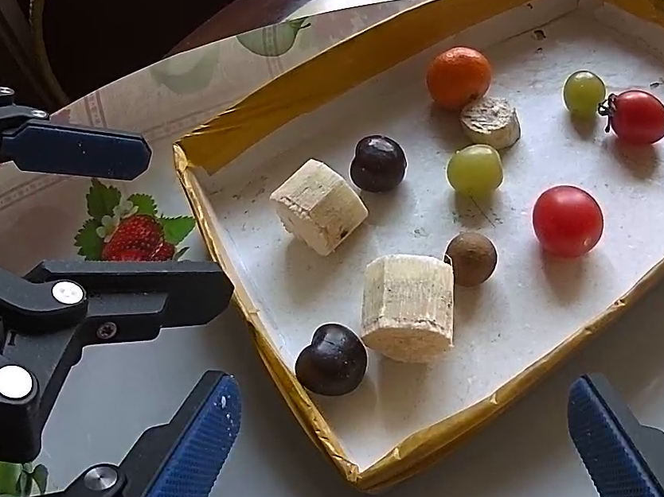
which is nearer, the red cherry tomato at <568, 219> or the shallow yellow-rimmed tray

the red cherry tomato

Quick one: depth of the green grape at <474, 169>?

22 centimeters

